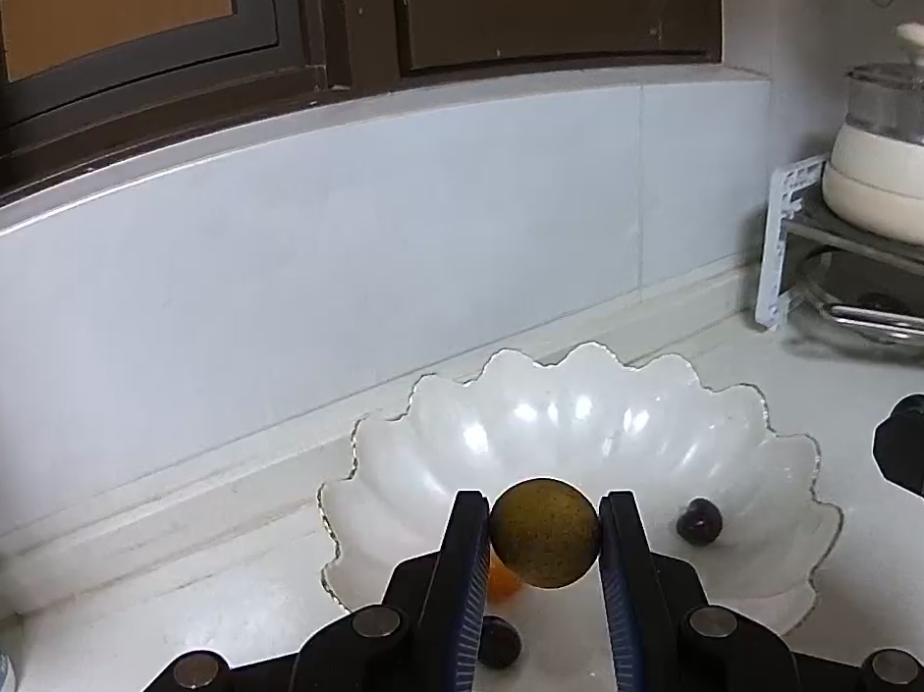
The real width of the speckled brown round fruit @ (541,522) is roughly 2.2cm.
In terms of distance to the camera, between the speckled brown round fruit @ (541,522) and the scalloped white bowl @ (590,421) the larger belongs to the scalloped white bowl.
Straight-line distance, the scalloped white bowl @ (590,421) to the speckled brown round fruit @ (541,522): 32.0cm.
